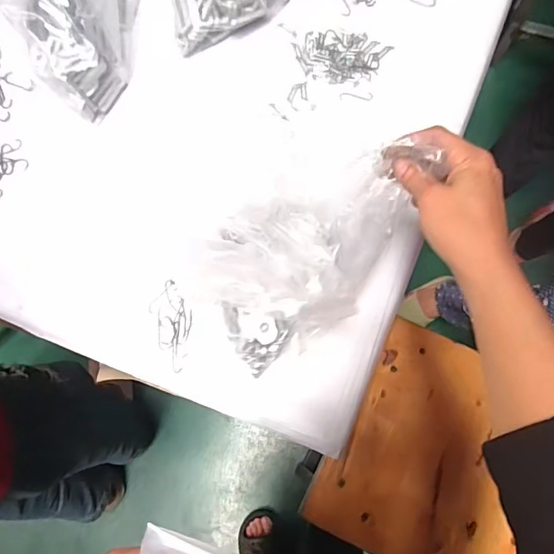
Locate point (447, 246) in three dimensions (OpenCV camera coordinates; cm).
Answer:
(11.6, -1.8, 34.1)

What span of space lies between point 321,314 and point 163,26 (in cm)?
41.1

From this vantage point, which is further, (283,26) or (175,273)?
(283,26)

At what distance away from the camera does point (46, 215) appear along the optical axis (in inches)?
21.85

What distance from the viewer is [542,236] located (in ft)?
3.909

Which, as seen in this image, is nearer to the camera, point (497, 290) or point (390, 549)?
point (497, 290)

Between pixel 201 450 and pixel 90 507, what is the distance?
29.4 centimetres

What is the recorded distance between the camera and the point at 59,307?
1.722 feet

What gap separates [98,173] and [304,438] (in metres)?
0.375

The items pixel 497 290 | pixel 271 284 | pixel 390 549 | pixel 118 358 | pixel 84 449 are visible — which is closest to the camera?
pixel 497 290

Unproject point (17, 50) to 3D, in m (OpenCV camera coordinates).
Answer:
(-0.323, -0.273, 0.624)

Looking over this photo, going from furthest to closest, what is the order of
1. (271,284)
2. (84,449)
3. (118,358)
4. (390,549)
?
(84,449), (390,549), (118,358), (271,284)

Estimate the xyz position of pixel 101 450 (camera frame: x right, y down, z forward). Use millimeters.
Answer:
(-340, 340, 887)

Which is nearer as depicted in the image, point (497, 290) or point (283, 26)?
point (497, 290)

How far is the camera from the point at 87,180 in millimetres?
564

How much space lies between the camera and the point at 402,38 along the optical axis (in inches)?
23.51

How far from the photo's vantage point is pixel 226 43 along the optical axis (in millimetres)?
608

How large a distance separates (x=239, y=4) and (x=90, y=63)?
180 mm

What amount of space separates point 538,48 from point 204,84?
1.139 metres

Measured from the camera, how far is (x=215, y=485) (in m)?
1.177

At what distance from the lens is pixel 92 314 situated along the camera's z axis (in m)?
0.524

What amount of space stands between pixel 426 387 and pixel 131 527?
0.895 metres

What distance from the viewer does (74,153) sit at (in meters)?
0.574
